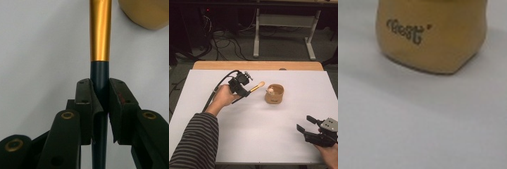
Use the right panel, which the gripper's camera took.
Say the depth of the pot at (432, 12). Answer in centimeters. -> 23.7 centimeters
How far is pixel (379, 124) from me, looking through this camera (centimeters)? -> 22.0 centimeters
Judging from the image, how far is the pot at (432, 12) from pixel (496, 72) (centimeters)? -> 6.9 centimeters
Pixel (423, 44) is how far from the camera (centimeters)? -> 25.0 centimeters
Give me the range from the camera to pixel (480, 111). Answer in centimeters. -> 23.3 centimeters
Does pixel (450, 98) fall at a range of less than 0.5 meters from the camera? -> yes
